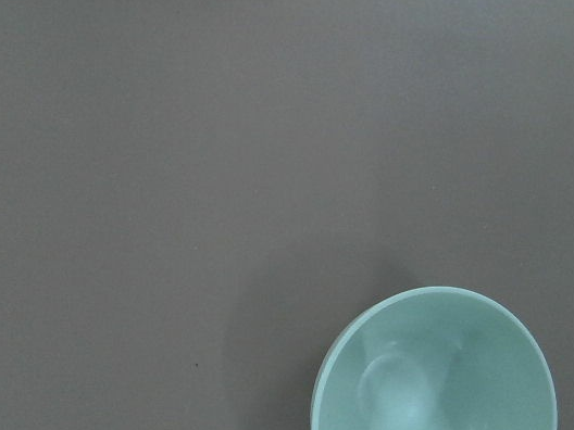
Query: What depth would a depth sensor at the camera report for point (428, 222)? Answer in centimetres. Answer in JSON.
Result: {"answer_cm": 31.9}
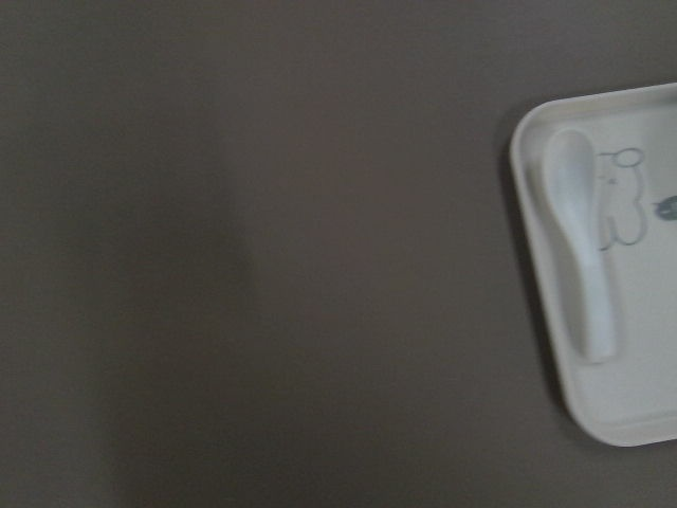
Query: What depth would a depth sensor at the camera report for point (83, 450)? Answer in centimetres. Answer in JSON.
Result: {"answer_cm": 31.9}
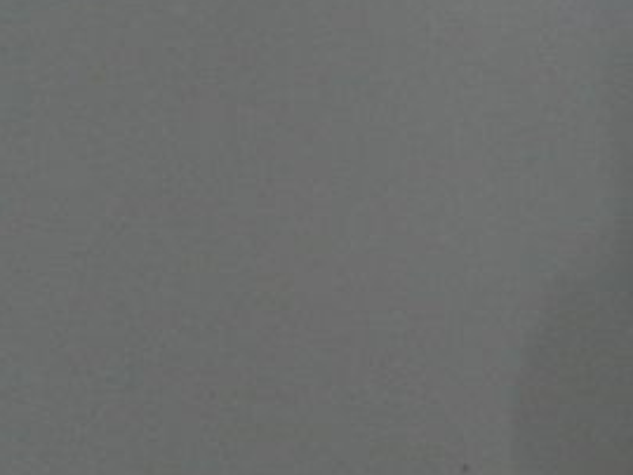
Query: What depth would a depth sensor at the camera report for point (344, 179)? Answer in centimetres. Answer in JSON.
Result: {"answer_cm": 31.4}
